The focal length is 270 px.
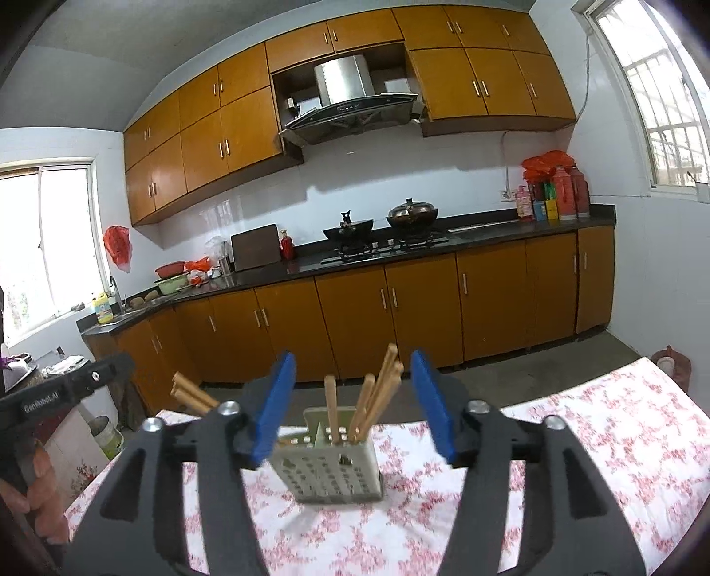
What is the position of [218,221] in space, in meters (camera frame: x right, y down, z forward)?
(-1.163, -0.580, 2.081)

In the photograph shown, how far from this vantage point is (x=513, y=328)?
139.0 centimetres

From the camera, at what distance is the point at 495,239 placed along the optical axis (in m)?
1.275

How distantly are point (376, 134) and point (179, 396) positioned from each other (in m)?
1.976

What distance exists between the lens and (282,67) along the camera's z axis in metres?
1.316

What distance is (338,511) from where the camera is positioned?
0.935 feet

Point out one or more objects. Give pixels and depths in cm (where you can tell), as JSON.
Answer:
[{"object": "caddy", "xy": [331, 465], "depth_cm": 27.0}, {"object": "flowered cloth", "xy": [617, 436]}]

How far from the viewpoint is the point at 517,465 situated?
28.1 cm

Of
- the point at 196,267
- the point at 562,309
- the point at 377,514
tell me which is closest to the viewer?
the point at 377,514

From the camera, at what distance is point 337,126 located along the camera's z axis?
4.988 feet

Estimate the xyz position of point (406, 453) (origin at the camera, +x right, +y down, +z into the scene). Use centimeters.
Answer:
(8.3, 26.3, 37.3)

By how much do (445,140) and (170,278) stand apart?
2.433 meters

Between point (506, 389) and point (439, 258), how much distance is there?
31.60 inches

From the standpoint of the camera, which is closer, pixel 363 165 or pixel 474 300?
pixel 474 300

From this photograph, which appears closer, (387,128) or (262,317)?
(262,317)

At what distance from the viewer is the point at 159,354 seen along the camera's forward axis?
1.473 meters

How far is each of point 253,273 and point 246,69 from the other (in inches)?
59.59

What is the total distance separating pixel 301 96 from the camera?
1687 mm
